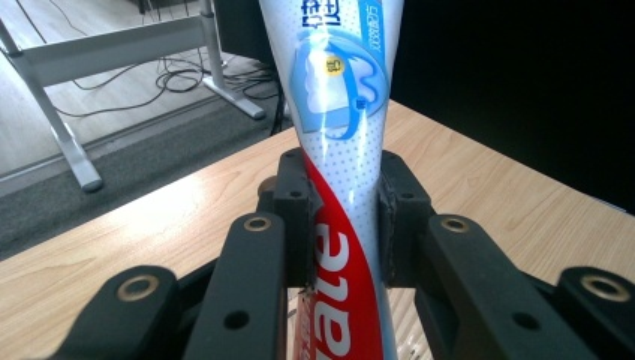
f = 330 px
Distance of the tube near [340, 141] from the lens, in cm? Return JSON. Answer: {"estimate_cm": 9}
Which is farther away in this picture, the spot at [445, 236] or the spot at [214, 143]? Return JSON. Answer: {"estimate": "spot at [214, 143]"}
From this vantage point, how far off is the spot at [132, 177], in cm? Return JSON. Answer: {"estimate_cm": 120}
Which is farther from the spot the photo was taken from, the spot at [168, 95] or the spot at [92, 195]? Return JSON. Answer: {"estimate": "spot at [168, 95]"}
